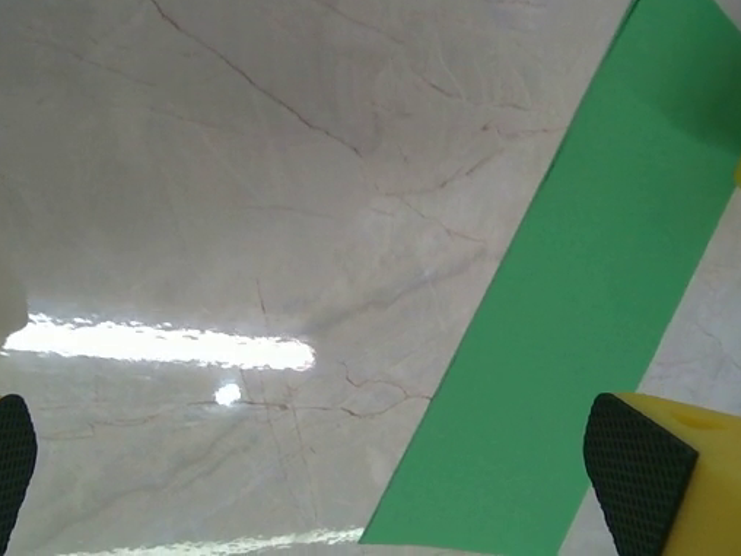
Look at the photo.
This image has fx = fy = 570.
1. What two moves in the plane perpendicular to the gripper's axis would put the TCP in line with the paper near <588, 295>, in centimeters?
9.6 right / 3.9 down
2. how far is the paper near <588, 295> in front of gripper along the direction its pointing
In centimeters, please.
9.1
